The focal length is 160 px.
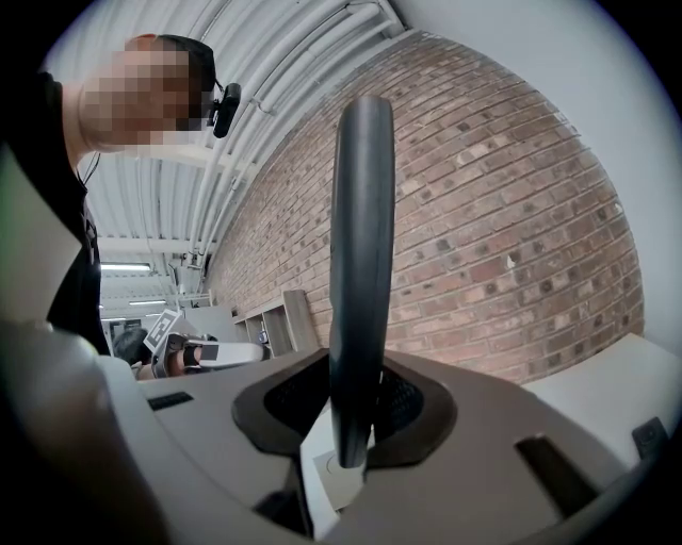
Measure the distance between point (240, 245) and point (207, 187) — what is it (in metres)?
0.649

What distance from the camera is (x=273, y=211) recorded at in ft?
3.464

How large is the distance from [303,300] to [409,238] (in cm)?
58.5

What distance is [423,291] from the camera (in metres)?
0.494

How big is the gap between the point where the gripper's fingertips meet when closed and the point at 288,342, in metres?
0.953

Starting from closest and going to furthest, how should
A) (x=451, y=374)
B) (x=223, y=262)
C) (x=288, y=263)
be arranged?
(x=451, y=374) < (x=288, y=263) < (x=223, y=262)

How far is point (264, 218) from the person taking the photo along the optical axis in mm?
1135

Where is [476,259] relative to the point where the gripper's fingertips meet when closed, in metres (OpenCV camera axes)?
(0.390, -0.088, 0.290)

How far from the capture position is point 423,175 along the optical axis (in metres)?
0.478

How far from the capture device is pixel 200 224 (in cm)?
168.9

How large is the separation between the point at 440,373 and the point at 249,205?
172.8 cm

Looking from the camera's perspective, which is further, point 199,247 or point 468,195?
point 199,247

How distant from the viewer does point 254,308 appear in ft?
4.189

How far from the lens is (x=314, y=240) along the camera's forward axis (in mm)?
792

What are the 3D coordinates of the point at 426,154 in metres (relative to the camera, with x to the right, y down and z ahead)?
(0.286, -0.410, 0.462)

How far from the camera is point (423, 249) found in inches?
19.38

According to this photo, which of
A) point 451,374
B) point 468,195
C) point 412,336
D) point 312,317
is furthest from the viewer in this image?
point 312,317

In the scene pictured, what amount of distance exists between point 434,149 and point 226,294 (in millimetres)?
2466

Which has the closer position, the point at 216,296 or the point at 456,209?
the point at 456,209

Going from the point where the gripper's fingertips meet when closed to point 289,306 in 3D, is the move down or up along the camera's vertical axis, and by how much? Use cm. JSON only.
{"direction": "down", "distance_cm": 11.3}

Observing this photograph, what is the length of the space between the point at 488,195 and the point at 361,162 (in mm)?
547

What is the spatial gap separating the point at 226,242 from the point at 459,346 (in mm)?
2462

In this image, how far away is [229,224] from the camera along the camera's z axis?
1759 mm

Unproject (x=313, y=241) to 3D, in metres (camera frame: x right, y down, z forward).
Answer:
(-0.159, -0.151, 0.795)

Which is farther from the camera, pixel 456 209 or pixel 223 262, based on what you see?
pixel 223 262

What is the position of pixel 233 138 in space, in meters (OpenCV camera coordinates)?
(-1.044, -1.240, 1.079)

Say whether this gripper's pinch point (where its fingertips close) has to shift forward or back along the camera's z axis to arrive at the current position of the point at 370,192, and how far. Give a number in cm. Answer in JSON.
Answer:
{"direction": "back", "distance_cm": 4.5}
